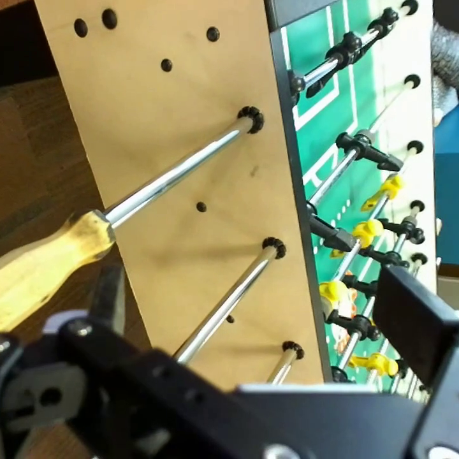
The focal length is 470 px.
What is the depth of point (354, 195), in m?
1.011
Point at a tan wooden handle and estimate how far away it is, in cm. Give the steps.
Location: (5, 292)
Edges: (2, 256), (35, 310)
Span in pixels = sqrt((35 - 2)^2 + (310 - 256)^2) = 63 px
Actual span ≈ 3.6 cm
Depth = focal length * actual span / span in pixels = 470 * 3.6 / 63 = 26.9 cm
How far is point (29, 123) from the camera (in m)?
1.281
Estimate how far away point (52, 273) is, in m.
0.273
